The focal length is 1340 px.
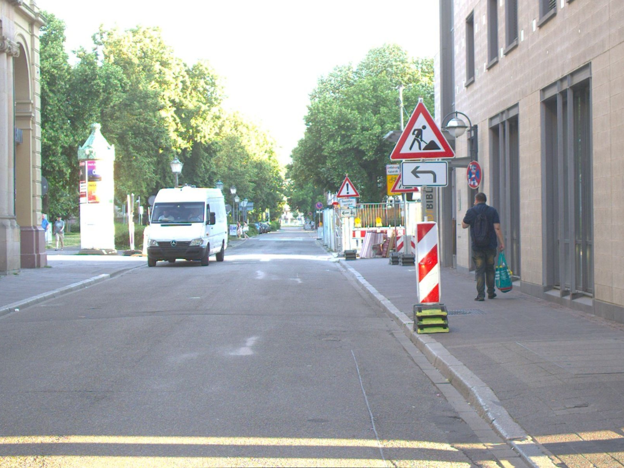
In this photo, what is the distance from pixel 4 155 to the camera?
33098 mm

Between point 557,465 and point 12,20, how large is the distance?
2702cm

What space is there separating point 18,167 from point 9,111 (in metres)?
1.41

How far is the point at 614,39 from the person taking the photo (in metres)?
17.4

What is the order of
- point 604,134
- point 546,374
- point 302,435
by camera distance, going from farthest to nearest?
point 604,134 > point 546,374 > point 302,435

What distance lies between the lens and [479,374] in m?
12.5

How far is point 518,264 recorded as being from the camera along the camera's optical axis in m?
22.3

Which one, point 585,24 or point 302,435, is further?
point 585,24

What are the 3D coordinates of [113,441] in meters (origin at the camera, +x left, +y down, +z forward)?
(1.36, 1.41, 9.14)

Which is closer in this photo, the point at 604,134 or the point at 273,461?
the point at 273,461

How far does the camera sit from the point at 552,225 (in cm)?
2197

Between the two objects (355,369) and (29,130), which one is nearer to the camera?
(355,369)

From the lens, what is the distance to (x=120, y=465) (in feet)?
27.2

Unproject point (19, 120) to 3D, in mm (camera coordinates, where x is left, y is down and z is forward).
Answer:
(7328, -2817, 33436)

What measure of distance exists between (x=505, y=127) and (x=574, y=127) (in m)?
7.45

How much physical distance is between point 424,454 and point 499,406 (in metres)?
1.93

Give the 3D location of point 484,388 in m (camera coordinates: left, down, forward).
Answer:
(-1.49, 1.32, 11.54)

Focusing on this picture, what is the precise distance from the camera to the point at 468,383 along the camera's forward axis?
12.2 metres

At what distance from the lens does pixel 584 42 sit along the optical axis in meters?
19.3

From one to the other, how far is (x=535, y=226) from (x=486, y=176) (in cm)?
526

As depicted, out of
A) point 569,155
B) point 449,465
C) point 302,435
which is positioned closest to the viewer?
point 449,465

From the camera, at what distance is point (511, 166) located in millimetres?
27699

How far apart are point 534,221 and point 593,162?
4392 mm
